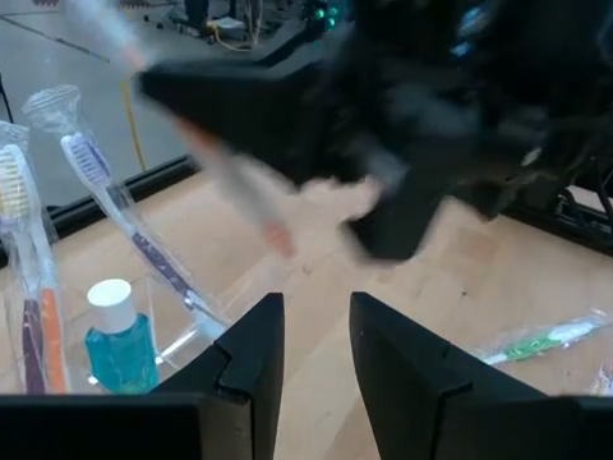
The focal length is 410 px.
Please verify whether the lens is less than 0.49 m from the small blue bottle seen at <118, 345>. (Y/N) Y.
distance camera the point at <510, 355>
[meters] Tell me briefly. 0.353 m or so.
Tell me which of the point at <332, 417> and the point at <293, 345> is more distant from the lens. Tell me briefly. The point at <293, 345> is further.
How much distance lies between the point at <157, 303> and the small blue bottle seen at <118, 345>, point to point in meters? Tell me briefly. Estimated: 0.120 m.
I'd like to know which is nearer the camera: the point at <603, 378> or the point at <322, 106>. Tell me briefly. It's the point at <322, 106>.
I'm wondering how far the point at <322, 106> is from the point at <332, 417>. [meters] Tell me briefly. Somewhere around 0.213 m.
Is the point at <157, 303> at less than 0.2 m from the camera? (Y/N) N.
